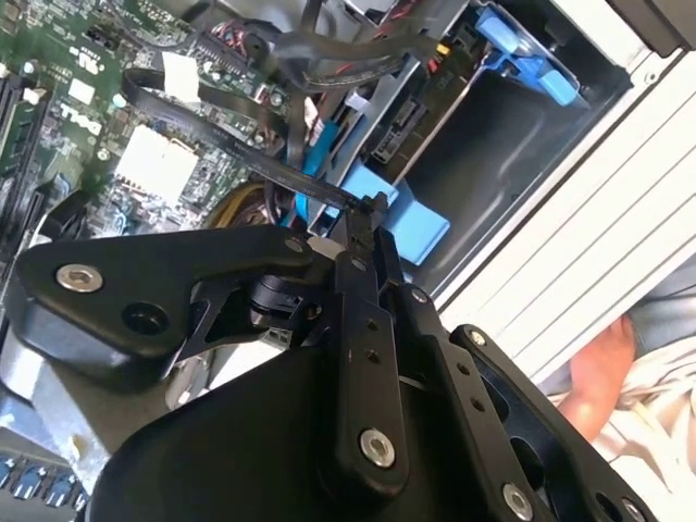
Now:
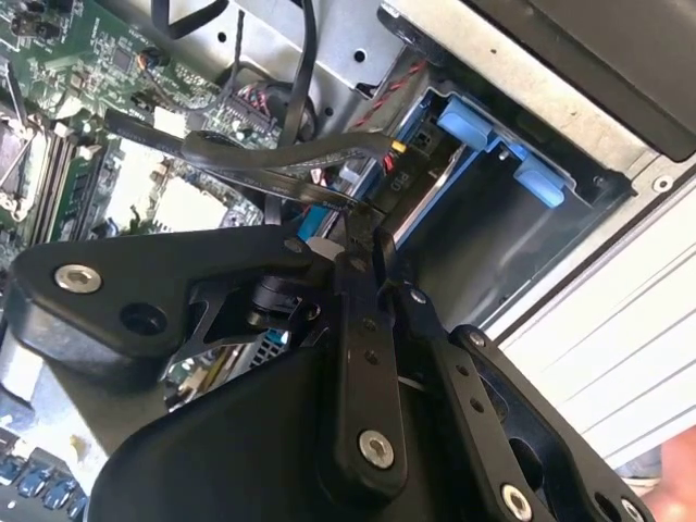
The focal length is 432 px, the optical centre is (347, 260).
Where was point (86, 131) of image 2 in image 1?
[27, 71]
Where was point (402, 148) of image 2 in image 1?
[446, 50]
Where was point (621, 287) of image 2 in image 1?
[554, 215]
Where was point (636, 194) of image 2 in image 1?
[633, 86]
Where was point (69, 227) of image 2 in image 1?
[7, 187]
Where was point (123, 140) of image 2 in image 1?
[73, 84]
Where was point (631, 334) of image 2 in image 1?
[561, 255]
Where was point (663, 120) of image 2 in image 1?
[658, 20]
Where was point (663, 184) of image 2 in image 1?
[652, 76]
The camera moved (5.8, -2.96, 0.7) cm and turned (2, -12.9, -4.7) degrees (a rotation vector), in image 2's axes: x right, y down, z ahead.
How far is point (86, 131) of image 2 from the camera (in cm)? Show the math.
Same point in image 1: (27, 71)
Lens distortion: small
Without the rotation = (27, 71) rotated by (-2, 12.9, 4.7) degrees = (174, 91)
Parallax in x = 174 - 86 = 88 px
Pixels from centre = 174 - 347 = -173 px
Depth = (focal length * move right - pixels from centre * move ahead) / parallax = (432 * 5.8 - (-173) * 0.7) / 88 = (2505.6 - (-121.1)) / 88 = 2626.7 / 88 = 29.8 cm
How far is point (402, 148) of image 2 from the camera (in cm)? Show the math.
Same point in image 1: (446, 50)
Lens distortion: small
Without the rotation = (446, 50) rotated by (-2, 12.9, 4.7) degrees = (571, 65)
Parallax in x = 571 - 402 = 169 px
Pixels from centre = 571 - 347 = 224 px
Depth = (focal length * move right - pixels from centre * move ahead) / parallax = (432 * 5.8 - 224 * 0.7) / 169 = (2505.6 - 156.8) / 169 = 2348.8 / 169 = 13.9 cm
